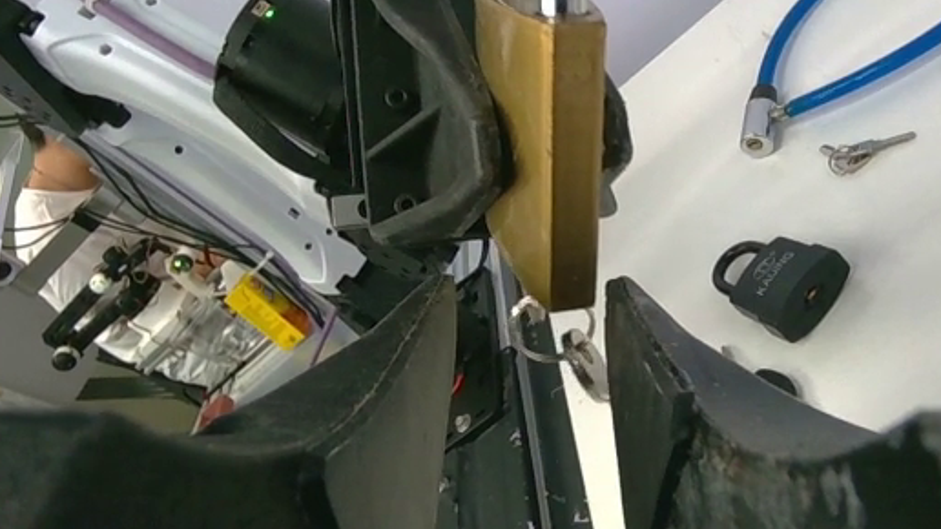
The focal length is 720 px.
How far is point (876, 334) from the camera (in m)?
0.373
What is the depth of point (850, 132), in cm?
48.3
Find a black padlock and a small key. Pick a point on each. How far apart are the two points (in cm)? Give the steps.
Black padlock: at (792, 283), depth ≈ 39.3 cm
Small key: at (848, 157), depth ≈ 46.2 cm
Gap in the image plane ≈ 9.6 cm
Depth gap = 46.2 - 39.3 = 6.9 cm
Total distance = √(gap in the image plane² + depth gap²) = √(9.6² + 6.9²) = 11.8 cm
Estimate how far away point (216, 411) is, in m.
0.929
